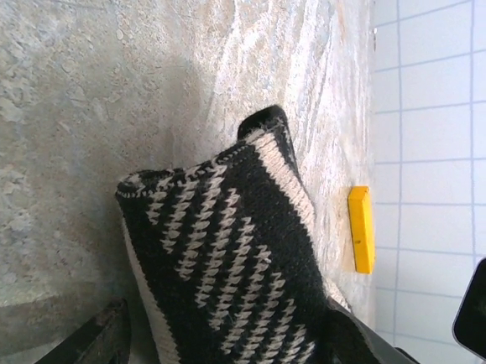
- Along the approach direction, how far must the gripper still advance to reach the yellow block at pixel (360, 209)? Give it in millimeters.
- 213 mm
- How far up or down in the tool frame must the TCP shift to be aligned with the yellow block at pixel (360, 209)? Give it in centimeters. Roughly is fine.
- 8 cm down
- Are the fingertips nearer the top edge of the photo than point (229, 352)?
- yes
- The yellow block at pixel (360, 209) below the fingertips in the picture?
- no
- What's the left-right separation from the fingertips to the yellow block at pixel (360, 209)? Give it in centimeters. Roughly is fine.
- 14 cm right
